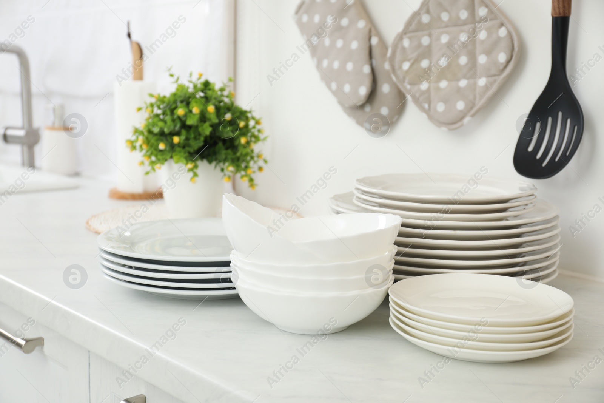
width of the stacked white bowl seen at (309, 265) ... 17 centimetres
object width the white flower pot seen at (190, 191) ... 10 centimetres
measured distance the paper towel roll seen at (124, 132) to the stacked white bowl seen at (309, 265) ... 78 centimetres
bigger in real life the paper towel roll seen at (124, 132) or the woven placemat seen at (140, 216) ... the woven placemat
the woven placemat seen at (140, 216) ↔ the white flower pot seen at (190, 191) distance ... 12 centimetres
